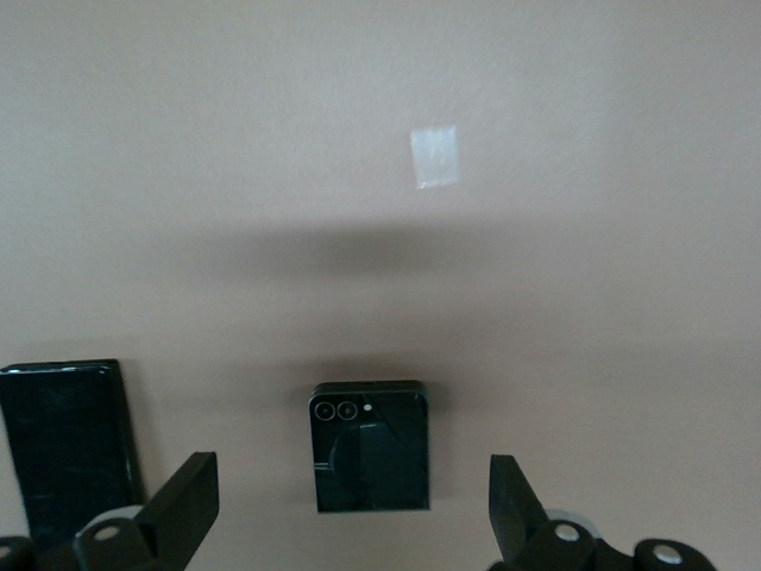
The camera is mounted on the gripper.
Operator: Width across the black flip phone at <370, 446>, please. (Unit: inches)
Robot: 2.7 inches
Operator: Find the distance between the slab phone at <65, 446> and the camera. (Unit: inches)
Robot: 11.2 inches
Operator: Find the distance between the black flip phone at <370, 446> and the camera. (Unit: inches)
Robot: 10.7 inches
